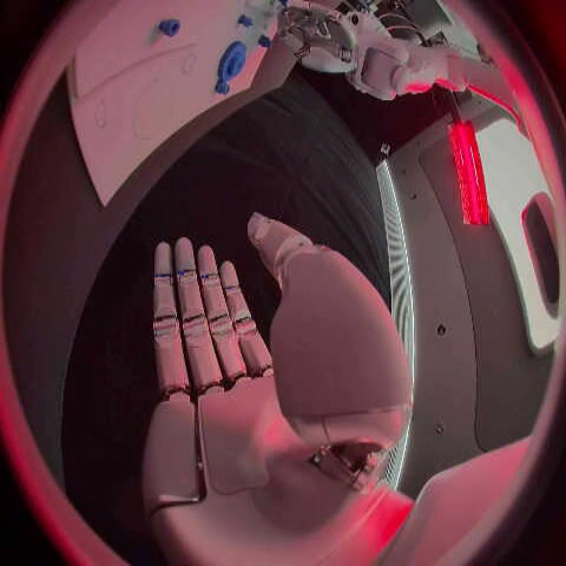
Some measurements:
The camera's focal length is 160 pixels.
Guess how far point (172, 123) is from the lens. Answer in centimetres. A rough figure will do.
~15 cm
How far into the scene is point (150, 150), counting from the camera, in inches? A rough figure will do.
~6 in
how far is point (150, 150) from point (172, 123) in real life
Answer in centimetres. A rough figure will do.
~5 cm
